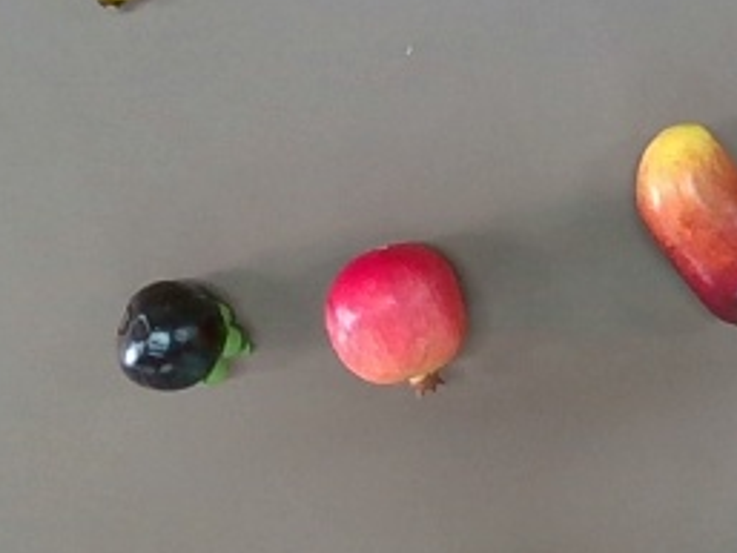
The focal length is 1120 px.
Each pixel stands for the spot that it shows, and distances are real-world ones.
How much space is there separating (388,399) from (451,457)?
0.177 ft

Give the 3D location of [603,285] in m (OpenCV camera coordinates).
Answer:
(0.140, 0.005, 0.650)

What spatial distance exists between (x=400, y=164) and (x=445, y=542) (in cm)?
24.7

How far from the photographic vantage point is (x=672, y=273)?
2.100 feet

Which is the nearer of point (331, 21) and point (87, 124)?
point (331, 21)

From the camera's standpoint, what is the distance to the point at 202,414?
0.719 metres

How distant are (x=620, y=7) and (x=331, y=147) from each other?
0.184m

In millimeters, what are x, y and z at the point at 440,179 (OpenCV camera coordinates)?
(43, -57, 647)

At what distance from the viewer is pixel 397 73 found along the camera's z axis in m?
0.632

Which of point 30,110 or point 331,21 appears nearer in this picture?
point 331,21

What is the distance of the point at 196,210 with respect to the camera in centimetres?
67.8

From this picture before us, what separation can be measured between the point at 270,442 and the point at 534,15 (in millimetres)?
310

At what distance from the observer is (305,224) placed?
0.670 meters

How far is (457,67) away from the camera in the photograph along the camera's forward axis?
0.625 meters

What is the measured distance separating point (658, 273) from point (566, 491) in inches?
6.07

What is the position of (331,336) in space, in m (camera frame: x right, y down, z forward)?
(-0.018, 0.033, 0.630)

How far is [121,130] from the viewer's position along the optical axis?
0.671 metres

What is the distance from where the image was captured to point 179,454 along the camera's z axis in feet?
2.396

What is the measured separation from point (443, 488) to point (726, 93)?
0.302 m

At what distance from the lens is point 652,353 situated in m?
0.658
